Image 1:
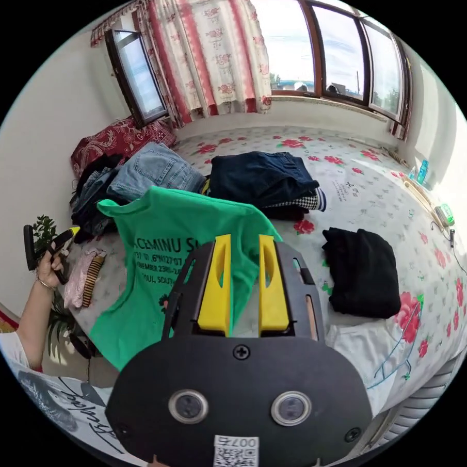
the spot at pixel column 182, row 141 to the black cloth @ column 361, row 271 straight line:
1984mm
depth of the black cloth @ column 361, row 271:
313mm
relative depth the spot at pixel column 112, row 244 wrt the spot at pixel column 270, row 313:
635mm
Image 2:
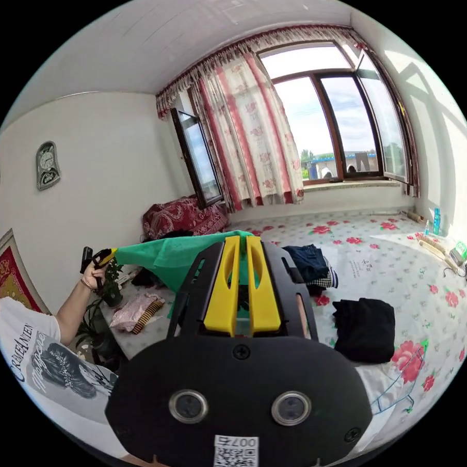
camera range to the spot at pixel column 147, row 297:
932mm
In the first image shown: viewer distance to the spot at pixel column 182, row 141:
1510mm
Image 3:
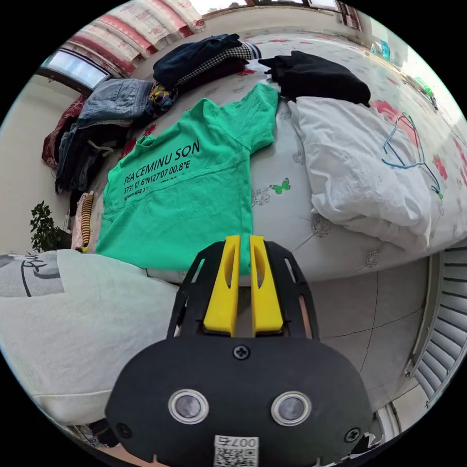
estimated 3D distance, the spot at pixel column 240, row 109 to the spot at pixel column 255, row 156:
181mm
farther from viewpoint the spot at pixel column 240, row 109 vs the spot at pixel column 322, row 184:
the spot at pixel column 240, row 109
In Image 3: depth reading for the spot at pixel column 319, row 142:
182mm
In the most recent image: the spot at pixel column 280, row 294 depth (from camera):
68mm
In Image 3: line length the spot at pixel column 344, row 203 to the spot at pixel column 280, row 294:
174mm
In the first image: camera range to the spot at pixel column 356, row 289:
288mm
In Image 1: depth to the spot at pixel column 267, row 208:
552mm
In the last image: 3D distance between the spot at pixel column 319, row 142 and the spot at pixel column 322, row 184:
70mm
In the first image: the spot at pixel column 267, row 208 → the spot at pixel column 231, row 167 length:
207mm
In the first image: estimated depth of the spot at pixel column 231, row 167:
521mm
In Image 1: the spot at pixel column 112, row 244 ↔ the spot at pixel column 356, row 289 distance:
1140mm
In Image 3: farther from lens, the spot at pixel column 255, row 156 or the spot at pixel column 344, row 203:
the spot at pixel column 255, row 156
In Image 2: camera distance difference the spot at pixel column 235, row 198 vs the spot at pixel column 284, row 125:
583mm
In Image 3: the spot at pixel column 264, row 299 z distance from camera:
68mm
